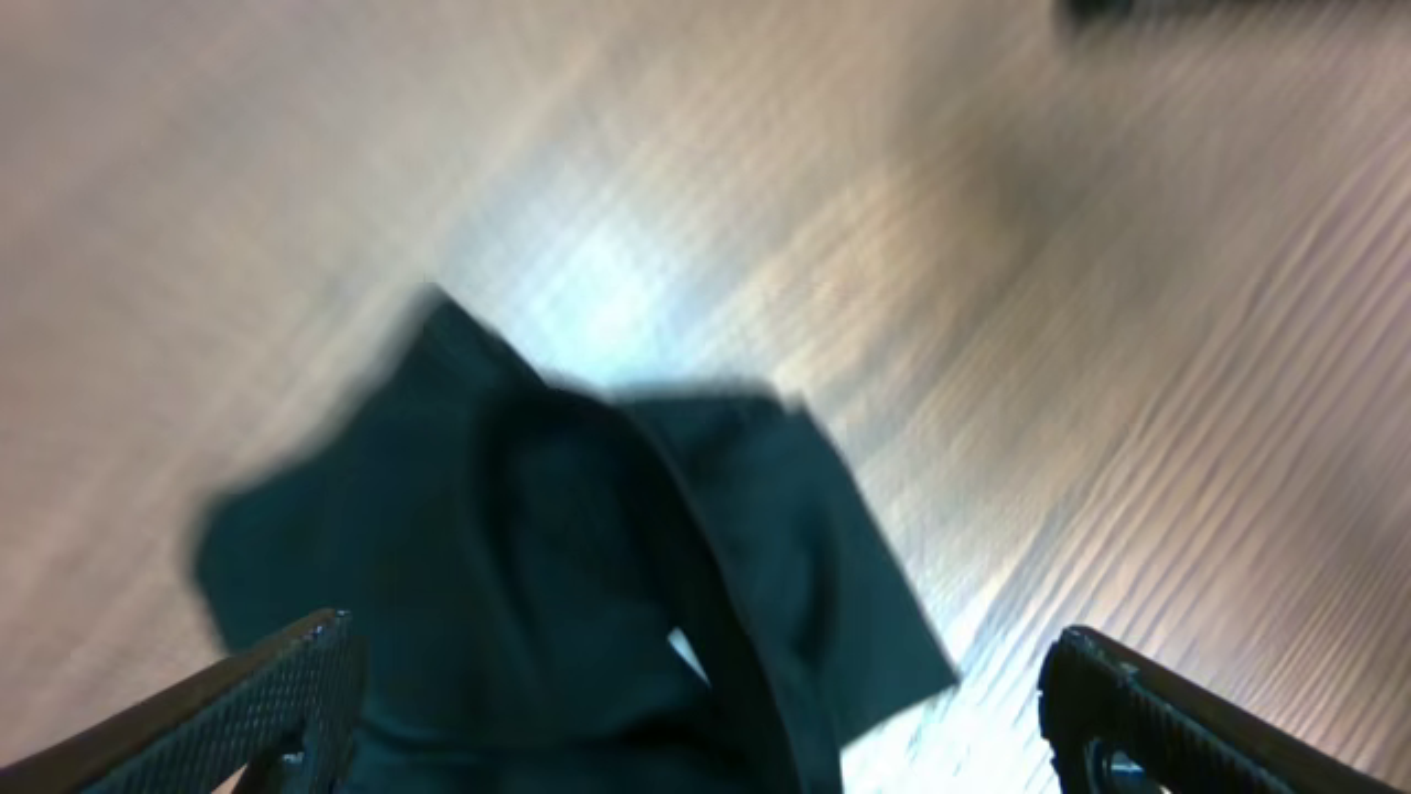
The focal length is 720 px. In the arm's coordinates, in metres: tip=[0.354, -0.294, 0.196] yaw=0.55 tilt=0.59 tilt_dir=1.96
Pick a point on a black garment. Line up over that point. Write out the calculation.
Black garment: pixel (532, 526)
Going straight down, the gripper lands at: (653, 543)
Error right in the picture ~ -0.047 m
Error up in the picture ~ 0.007 m
Picture right, in the arm's axes = (cos(yaw), sin(yaw)) = (cos(0.55), sin(0.55)) = (0.853, 0.523)
Picture up, in the arm's axes = (-sin(yaw), cos(yaw)) = (-0.523, 0.853)
Move = error right * picture right + error up * picture up = -0.047 * (0.853, 0.523) + 0.007 * (-0.523, 0.853) = (-0.044, -0.019) m
New position = tip + move = (0.354, -0.294) + (-0.044, -0.019) = (0.310, -0.313) m
Distance to move = sqrt((-0.044)**2 + (-0.019)**2) = 0.048 m
Already lined up (within 0.02 m)? 0.048 >= 0.02, so no
